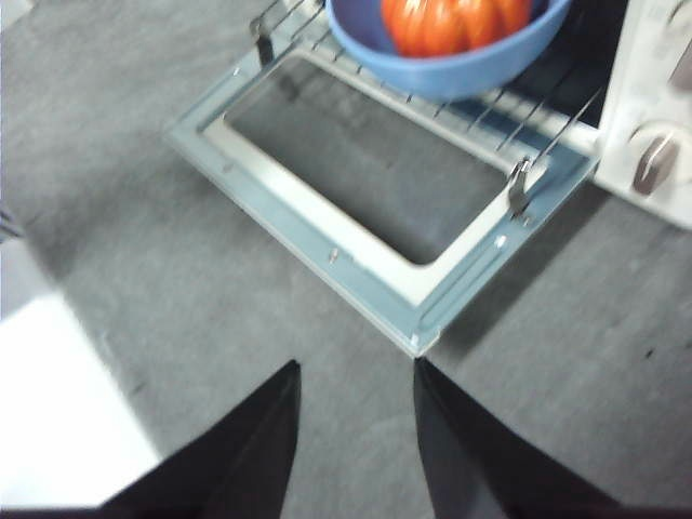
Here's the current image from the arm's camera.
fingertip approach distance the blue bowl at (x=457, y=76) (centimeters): 16.1
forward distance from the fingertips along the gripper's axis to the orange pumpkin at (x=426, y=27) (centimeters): 19.7
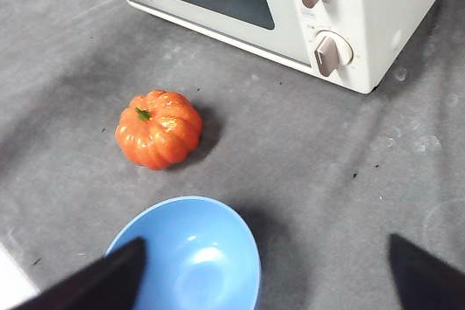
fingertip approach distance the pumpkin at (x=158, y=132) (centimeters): 25.4
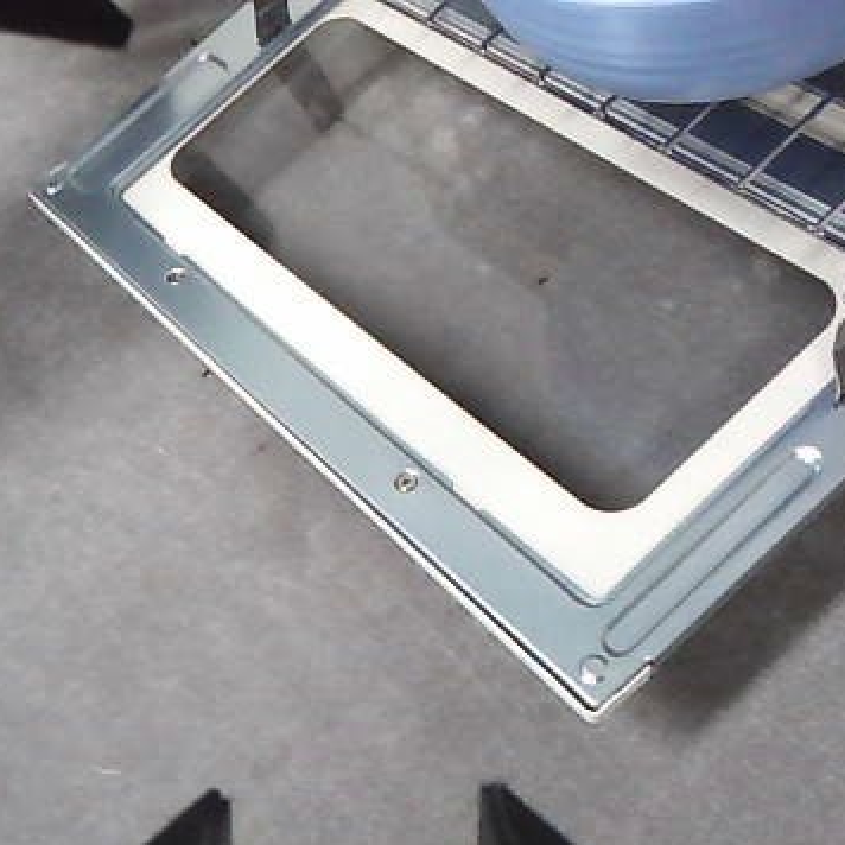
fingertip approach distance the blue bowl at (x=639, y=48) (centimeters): 15.9
